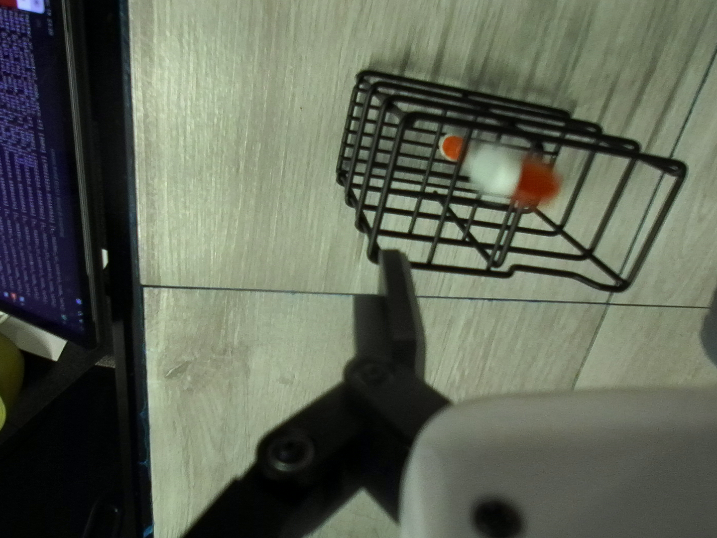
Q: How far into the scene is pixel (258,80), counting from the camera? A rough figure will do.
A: 26 cm
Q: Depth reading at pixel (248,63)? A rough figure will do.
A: 26 cm
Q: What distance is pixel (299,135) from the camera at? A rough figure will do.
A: 28 cm
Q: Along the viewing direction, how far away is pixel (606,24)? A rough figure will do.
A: 28 cm
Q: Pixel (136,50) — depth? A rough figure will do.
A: 25 cm
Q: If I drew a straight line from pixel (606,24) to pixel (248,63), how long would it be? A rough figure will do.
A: 19 cm
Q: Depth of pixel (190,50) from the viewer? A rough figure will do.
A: 25 cm
